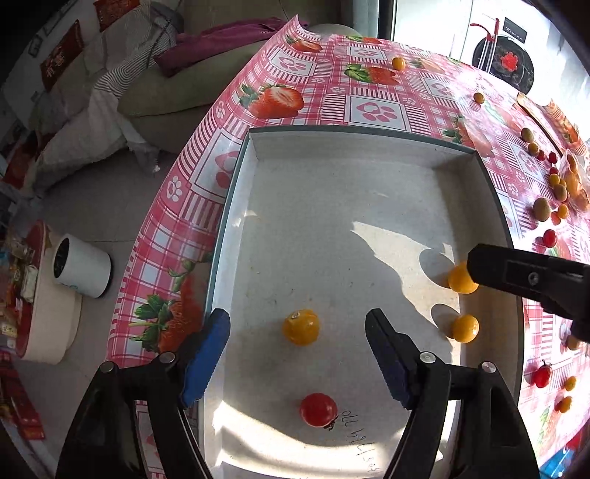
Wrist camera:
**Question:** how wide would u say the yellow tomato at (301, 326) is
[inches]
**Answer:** ~0.9 inches

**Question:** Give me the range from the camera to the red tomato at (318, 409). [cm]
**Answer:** ~10.4 centimetres

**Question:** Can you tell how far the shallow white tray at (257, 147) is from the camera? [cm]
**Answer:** ~17.8 centimetres

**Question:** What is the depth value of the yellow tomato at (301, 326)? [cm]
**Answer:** ~12.2 centimetres

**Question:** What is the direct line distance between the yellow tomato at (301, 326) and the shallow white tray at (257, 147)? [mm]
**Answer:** ~147 millimetres

